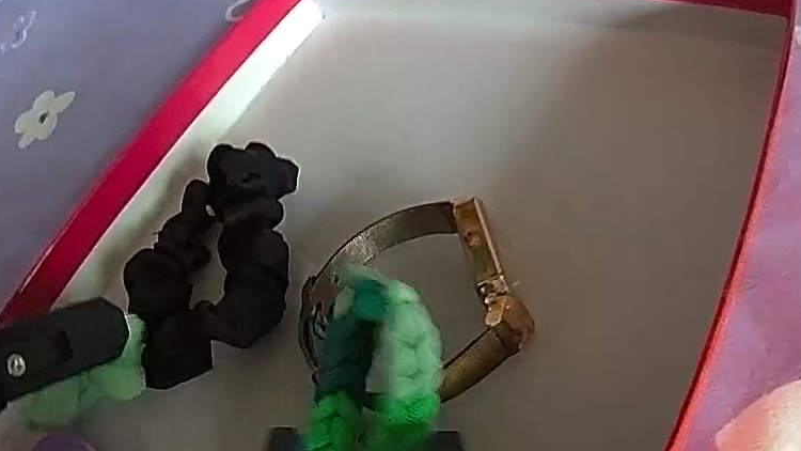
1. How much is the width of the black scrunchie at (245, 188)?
0.080 meters
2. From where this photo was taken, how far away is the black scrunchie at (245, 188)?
0.201 meters
